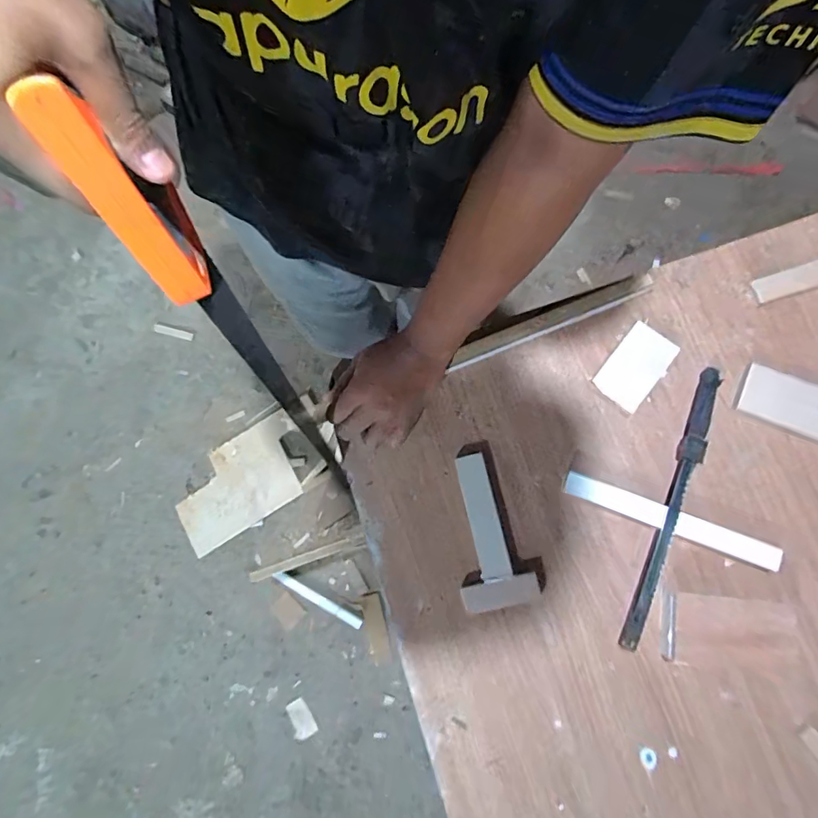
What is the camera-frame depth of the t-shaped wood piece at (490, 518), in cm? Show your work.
Edge pixels: (484, 442), (491, 611)
True size across the line of sight: about 18.0 cm
Size in pixels = sqrt((491 - 484)^2 + (611 - 442)^2) = 169 px
Focal length: about 480 px
Distance from the camera = focal length * true size / size in pixels = 480 * 18.0 / 169 = 51.1 cm
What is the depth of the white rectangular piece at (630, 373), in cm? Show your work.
Edge pixels: (660, 334), (610, 400)
True size across the line of sight: about 9.3 cm
Size in pixels = sqrt((660 - 610)^2 + (400 - 334)^2) = 83 px
Distance from the camera = focal length * true size / size in pixels = 480 * 9.3 / 83 = 53.8 cm
